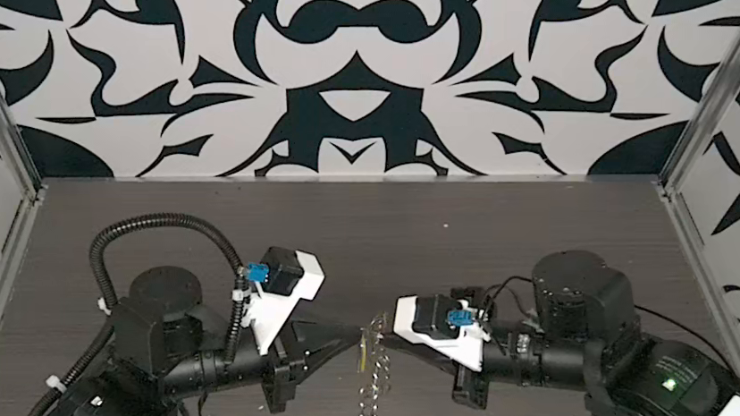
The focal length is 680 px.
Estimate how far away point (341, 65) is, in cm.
109.5
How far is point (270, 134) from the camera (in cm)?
119.7
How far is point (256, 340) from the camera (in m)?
0.60
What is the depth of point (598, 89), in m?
1.13
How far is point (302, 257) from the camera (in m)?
0.58
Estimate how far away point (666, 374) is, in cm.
50.3
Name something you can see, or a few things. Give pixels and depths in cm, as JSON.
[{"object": "metal disc with key rings", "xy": [374, 379], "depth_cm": 65.0}]
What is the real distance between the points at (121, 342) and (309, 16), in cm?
66.2
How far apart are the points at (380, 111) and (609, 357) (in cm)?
72.5
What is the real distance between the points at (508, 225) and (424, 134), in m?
0.22
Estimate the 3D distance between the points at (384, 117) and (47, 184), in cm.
62.8
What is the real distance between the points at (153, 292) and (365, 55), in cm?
68.1
